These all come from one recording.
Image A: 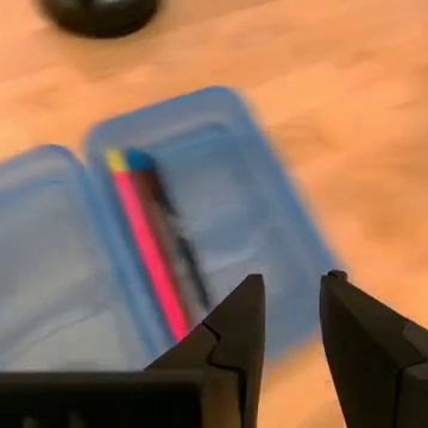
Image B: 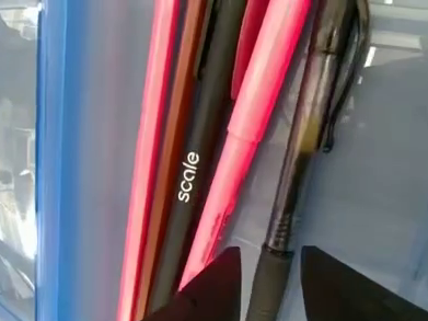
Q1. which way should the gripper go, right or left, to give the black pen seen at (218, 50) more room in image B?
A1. right

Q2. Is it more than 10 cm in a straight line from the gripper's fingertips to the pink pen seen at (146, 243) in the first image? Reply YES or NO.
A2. YES

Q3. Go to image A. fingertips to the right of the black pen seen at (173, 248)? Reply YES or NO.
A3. YES

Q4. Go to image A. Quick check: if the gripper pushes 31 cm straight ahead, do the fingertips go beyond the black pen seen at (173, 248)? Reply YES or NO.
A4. YES

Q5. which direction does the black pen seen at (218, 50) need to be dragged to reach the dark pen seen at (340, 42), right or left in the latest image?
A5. right

